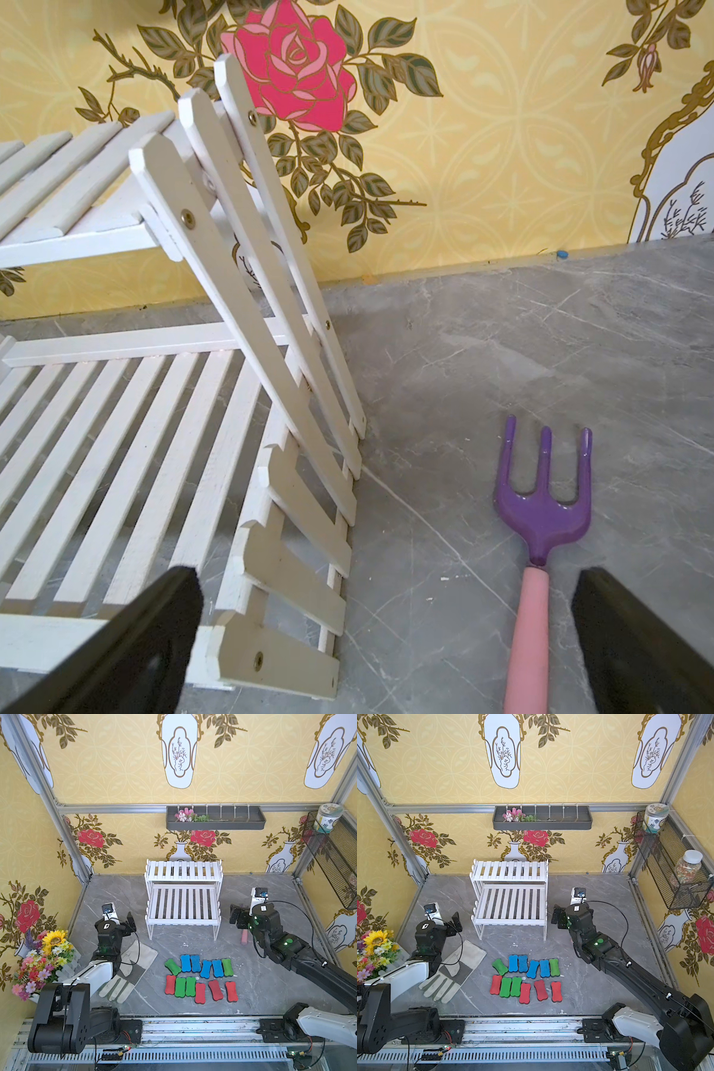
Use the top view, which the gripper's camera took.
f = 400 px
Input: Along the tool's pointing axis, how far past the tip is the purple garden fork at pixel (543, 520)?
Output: 0.164 meters more.
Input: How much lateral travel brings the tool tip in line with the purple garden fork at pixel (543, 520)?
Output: Something like 0.125 meters right.
